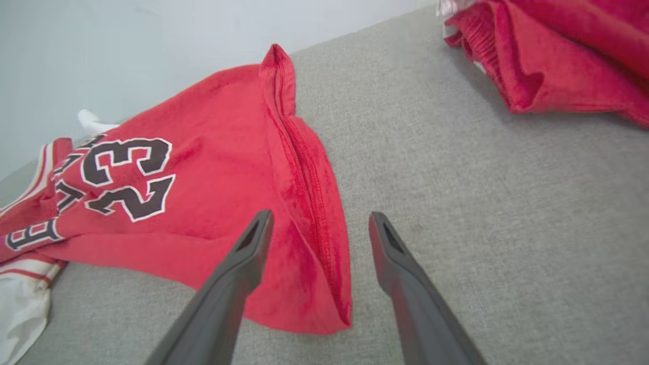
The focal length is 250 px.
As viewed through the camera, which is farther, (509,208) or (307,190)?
(307,190)

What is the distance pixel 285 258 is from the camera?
0.153 meters

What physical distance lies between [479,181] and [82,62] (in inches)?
33.11

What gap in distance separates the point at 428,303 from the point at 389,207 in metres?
0.091

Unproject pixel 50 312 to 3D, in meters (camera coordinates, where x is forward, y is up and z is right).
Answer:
(0.197, -0.092, -0.229)

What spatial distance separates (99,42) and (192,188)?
60.9 cm

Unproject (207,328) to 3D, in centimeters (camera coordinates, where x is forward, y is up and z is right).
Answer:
(6.4, -3.2, -3.0)

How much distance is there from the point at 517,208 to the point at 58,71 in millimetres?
926

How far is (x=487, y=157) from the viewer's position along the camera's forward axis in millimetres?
156

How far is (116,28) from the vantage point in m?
0.511

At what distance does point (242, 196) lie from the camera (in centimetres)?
19.3

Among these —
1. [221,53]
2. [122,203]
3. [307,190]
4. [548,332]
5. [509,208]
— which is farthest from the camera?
[221,53]

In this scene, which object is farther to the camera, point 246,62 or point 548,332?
point 246,62

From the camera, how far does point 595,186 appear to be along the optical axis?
0.131m

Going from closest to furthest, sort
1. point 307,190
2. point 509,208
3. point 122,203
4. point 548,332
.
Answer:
1. point 548,332
2. point 509,208
3. point 307,190
4. point 122,203

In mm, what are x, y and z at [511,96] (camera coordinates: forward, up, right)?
(149, 65, 115)

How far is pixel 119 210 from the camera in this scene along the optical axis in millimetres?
210

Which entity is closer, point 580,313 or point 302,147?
point 580,313

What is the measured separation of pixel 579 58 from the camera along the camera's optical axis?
14.2cm

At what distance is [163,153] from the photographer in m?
0.228

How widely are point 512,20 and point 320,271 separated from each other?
0.621 ft

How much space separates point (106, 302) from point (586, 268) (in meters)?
0.311

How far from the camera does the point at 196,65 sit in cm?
58.2
